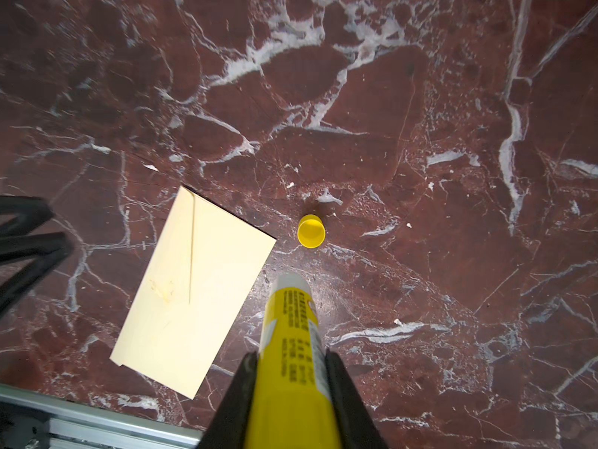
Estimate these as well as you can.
Guess how far the spot at (267, 226) is from the lens.
Answer: 261 millimetres
Of the spot at (547, 410) and the spot at (368, 175), which lies nearer to the camera?
Answer: The spot at (368, 175)
which is deeper the spot at (325, 24) or the spot at (474, 418)
Answer: The spot at (474, 418)
Could you estimate how far the spot at (453, 268) is from the camera?
Answer: 267 millimetres
For this image, determine the depth of the spot at (495, 135).
Answer: 239 millimetres
How far apart, point to point, are the spot at (267, 226) and the spot at (547, 410)?
Answer: 375 millimetres
Please estimate how far the spot at (495, 135) lies from the spot at (474, 418).
Answer: 296 millimetres
How far apart, point to point, are the spot at (325, 24) and the spot at (453, 268)?
Answer: 251 millimetres
